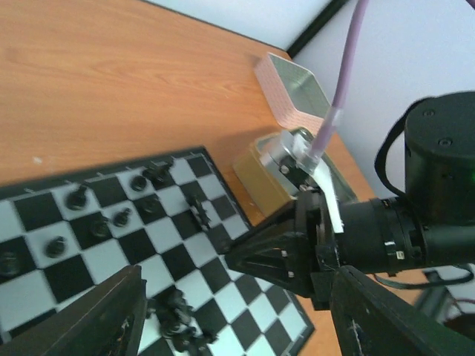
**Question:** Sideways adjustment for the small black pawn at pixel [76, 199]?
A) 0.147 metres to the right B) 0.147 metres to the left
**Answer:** B)

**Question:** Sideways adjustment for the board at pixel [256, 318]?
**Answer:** 0.020 metres to the right.

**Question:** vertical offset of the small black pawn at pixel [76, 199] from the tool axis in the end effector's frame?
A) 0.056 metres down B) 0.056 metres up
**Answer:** A)

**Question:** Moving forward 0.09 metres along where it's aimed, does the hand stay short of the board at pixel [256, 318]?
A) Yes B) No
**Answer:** A)

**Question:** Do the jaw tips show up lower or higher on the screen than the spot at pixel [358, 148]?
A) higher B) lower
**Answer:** B)

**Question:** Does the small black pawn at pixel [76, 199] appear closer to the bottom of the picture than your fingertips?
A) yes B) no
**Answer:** B)

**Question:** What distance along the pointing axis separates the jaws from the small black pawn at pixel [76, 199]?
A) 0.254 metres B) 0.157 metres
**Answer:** B)

